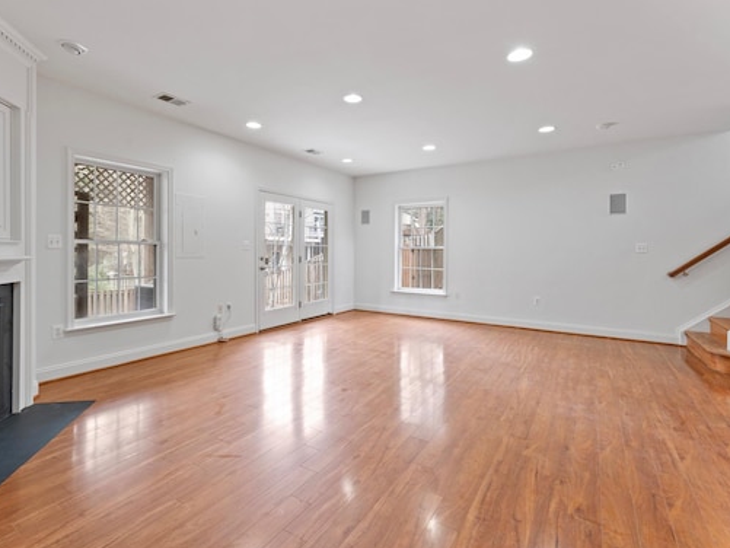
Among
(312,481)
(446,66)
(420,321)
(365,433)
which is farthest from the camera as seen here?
(420,321)

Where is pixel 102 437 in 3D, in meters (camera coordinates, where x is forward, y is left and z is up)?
(2.30, 1.65, -1.02)

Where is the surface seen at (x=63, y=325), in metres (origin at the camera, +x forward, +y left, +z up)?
(3.26, 2.75, -0.47)

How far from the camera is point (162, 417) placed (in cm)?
260

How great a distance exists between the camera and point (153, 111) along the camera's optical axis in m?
3.80

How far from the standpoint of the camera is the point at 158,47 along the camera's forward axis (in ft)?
8.45

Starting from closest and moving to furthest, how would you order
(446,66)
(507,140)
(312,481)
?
1. (312,481)
2. (446,66)
3. (507,140)

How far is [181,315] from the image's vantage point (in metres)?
4.27

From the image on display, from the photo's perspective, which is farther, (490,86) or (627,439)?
(490,86)

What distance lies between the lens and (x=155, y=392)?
304 cm

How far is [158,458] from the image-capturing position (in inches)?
82.9

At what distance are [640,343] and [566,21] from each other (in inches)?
170

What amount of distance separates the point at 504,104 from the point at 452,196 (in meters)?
2.71

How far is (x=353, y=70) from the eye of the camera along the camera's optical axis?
9.81 feet

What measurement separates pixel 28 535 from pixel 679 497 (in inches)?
115

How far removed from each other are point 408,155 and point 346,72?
2856 mm

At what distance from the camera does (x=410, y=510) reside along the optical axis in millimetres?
1763

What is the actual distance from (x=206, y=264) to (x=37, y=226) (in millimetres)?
1739

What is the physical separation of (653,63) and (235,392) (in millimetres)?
4200

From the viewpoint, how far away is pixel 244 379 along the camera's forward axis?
11.2 feet

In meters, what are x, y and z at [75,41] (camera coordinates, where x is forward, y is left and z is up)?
(2.48, 2.07, 1.66)

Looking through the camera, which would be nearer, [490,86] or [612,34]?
[612,34]

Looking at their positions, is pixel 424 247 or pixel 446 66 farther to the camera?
pixel 424 247
